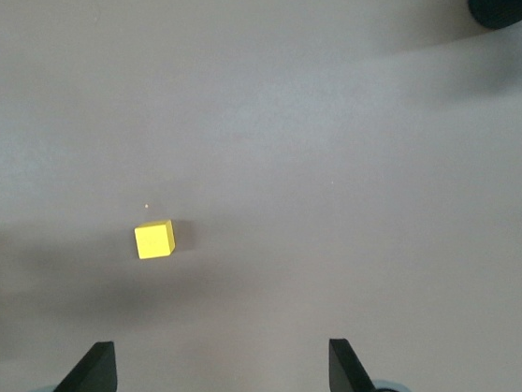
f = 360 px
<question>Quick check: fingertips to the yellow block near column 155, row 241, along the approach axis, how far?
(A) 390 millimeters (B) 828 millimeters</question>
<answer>(A) 390 millimeters</answer>
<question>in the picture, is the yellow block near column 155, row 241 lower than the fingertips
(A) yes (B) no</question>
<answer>(B) no</answer>
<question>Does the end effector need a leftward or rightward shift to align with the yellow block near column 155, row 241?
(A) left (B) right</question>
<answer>(A) left</answer>
